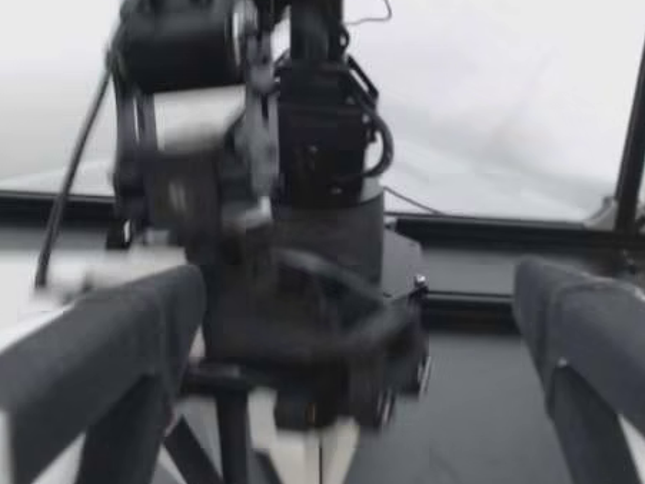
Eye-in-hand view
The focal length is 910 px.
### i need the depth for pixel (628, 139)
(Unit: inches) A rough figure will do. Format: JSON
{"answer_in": 34}

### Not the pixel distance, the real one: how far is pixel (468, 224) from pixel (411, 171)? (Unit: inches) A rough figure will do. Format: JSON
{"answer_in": 5}

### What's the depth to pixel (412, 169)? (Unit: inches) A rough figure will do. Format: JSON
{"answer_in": 38}

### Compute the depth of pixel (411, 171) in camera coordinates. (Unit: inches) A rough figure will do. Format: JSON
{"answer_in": 38}

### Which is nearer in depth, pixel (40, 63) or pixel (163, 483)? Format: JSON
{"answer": "pixel (163, 483)"}

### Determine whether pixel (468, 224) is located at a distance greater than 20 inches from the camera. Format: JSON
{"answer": true}

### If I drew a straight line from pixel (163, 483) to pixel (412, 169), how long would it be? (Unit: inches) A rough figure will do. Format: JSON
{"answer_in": 20}

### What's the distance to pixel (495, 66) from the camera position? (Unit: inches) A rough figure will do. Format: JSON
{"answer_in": 36}

